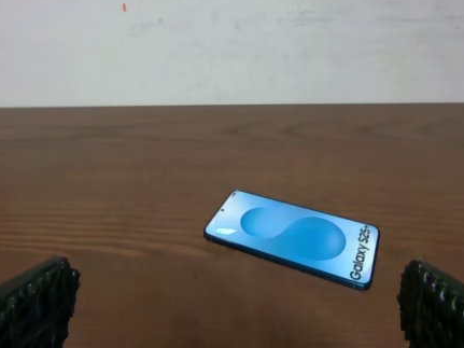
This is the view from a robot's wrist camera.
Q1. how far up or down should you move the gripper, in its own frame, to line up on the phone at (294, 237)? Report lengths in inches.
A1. 5.6 in down

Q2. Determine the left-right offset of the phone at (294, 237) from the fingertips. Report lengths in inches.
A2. 2.0 in to the right

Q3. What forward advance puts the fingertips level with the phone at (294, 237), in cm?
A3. 19.0 cm

